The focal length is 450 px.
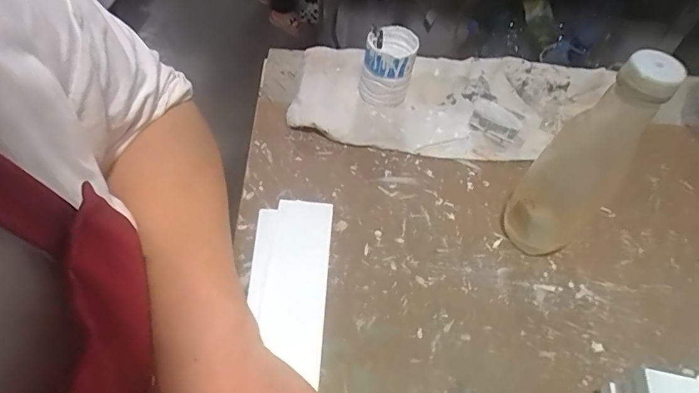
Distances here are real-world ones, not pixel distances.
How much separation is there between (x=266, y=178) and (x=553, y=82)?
1.484 ft

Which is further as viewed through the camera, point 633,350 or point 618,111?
point 633,350

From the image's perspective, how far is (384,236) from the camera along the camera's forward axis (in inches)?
19.35

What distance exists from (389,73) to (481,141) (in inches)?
5.97

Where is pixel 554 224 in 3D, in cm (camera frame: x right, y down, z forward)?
(21.9, 3.0, 48.0)

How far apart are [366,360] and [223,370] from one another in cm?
21.2

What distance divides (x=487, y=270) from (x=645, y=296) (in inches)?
6.60

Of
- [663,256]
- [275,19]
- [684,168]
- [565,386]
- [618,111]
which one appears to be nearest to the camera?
[618,111]

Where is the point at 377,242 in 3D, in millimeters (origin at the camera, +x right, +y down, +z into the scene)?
(30, 50, 487)

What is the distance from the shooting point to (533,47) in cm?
146.7

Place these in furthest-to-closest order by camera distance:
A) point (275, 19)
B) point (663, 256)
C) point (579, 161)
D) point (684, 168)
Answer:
point (275, 19), point (684, 168), point (663, 256), point (579, 161)

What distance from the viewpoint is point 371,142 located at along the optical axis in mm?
575

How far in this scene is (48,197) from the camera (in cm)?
17.1

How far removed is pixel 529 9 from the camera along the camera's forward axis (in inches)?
57.22

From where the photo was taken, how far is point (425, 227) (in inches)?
19.90

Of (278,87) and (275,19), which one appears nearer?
(278,87)

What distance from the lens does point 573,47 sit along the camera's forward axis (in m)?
1.425

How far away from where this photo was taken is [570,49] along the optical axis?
4.616 feet

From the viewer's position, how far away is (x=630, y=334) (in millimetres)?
445

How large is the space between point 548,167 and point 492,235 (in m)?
0.095

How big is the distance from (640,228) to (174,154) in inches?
19.96

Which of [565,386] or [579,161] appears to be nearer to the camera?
[565,386]

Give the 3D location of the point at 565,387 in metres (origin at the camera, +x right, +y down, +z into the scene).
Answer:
(0.196, 0.174, 0.408)
